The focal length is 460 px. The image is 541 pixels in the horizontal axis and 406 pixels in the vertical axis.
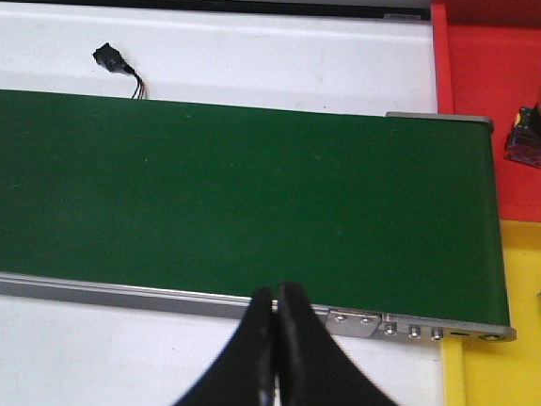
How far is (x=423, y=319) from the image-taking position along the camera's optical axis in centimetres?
28.4

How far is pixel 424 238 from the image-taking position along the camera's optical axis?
0.308 metres

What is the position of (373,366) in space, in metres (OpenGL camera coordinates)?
(0.075, -0.118, -0.338)

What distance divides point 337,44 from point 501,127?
6.96 inches

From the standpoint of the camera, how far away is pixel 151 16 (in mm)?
501

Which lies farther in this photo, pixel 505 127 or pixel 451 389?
pixel 505 127

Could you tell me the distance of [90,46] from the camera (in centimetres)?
48.6

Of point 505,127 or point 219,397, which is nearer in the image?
point 219,397

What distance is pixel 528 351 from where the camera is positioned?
33.5cm

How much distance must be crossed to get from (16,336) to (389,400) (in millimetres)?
368

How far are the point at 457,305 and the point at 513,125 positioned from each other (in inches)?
7.19

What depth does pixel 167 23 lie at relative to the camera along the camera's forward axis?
495 mm

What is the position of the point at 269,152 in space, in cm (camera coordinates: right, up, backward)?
(-0.1, 3.8, -34.1)

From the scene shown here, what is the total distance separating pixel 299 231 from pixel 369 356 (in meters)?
0.110

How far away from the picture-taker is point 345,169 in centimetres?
33.3

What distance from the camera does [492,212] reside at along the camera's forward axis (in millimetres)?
315

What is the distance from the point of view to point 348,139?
13.47 inches

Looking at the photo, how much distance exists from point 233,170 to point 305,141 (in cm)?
5.7

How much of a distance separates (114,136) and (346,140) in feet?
0.574

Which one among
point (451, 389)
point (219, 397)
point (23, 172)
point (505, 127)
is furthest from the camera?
point (505, 127)

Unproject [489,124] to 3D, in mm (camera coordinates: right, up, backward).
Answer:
(162, 58, -343)

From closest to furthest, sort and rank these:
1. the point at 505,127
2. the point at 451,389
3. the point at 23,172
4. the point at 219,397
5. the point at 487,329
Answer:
1. the point at 219,397
2. the point at 487,329
3. the point at 451,389
4. the point at 23,172
5. the point at 505,127
